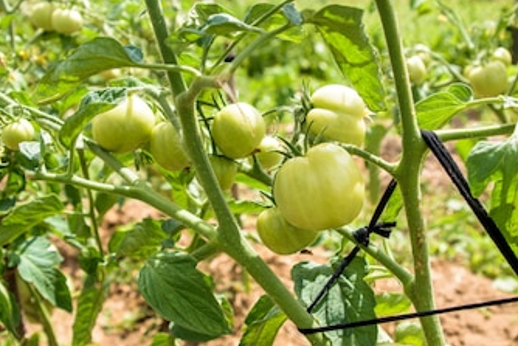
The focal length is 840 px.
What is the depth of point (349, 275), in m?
0.711
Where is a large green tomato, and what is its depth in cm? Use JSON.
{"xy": [320, 188], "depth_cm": 60.8}
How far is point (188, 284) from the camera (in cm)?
73.1
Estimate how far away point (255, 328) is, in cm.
75.3
